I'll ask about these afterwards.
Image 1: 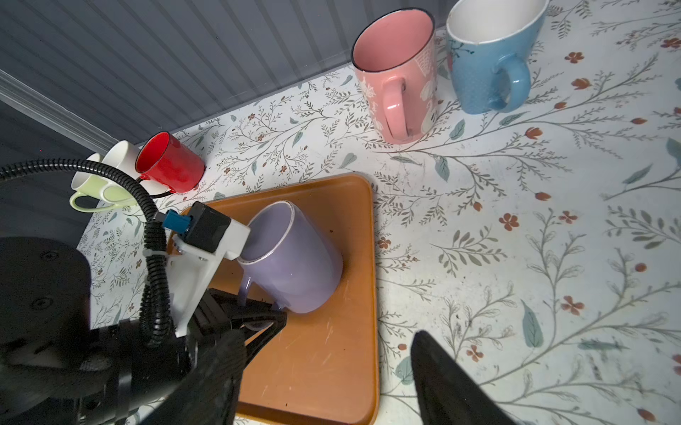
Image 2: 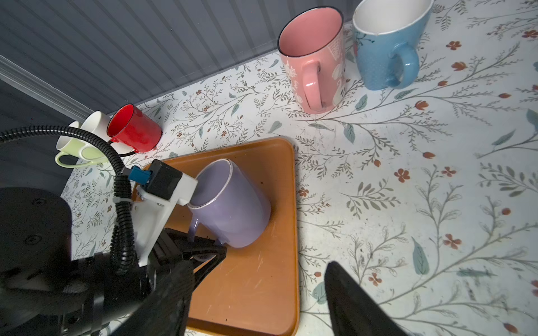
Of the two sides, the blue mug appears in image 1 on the right.
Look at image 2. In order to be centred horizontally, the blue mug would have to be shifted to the left.
